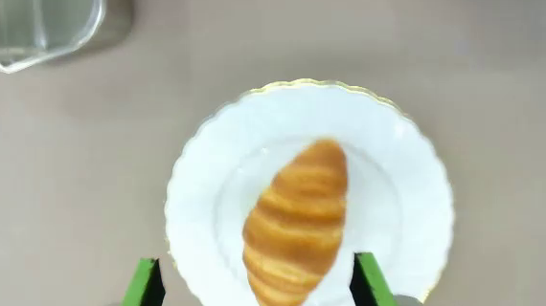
| the croissant near (296, 225) width estimate (centimetres) | 6.6 |
